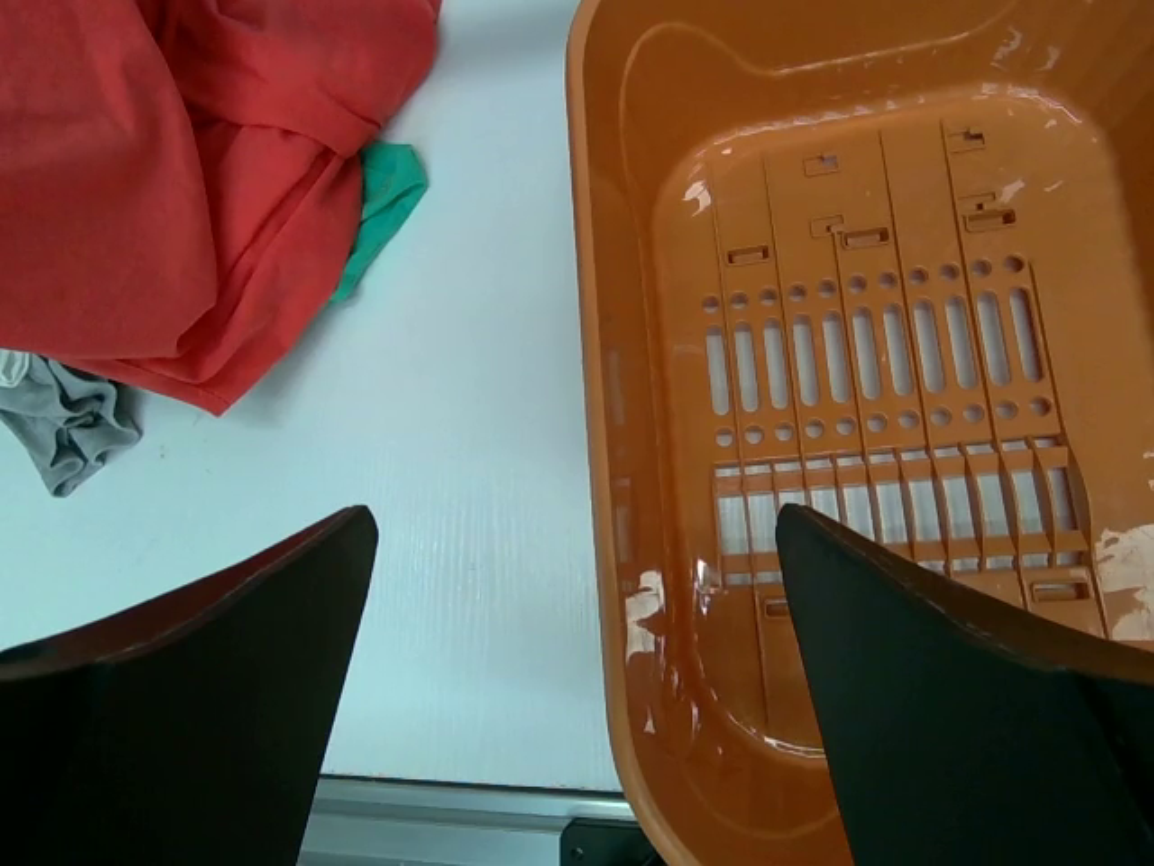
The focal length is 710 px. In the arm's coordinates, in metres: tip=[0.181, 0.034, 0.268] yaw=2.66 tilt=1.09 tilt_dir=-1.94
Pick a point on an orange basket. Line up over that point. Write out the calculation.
Orange basket: at (868, 217)
Going straight down, the gripper lands at: (643, 550)
Error right in the image ~ 0.113 m
Error up in the image ~ 0.187 m
Image right, in the arm's axes = (cos(yaw), sin(yaw)) = (cos(2.66), sin(2.66)) = (-0.886, 0.463)
Image up, in the arm's axes = (-sin(yaw), cos(yaw)) = (-0.463, -0.886)
Move = error right * image right + error up * image up = 0.113 * (-0.886, 0.463) + 0.187 * (-0.463, -0.886) = (-0.187, -0.113) m
Target = tip + move = (0.181, 0.034) + (-0.187, -0.113) = (-0.006, -0.079) m
Length of the move = sqrt((-0.187)**2 + (-0.113)**2) = 0.218 m
Already lined up (within 0.02 m)? 0.218 >= 0.02, so no
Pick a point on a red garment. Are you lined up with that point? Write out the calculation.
Red garment: at (183, 136)
Going straight down, the gripper lands at: (643, 550)
Error right in the image ~ -0.252 m
Error up in the image ~ 0.227 m
Image right, in the arm's axes = (cos(yaw), sin(yaw)) = (cos(2.66), sin(2.66)) = (-0.886, 0.463)
Image up, in the arm's axes = (-sin(yaw), cos(yaw)) = (-0.463, -0.886)
Move = error right * image right + error up * image up = -0.252 * (-0.886, 0.463) + 0.227 * (-0.463, -0.886) = (0.118, -0.318) m
Target = tip + move = (0.181, 0.034) + (0.118, -0.318) = (0.299, -0.284) m
Length of the move = sqrt(0.118**2 + (-0.318)**2) = 0.339 m
Lined up (within 0.02 m)? 0.339 >= 0.02, so no
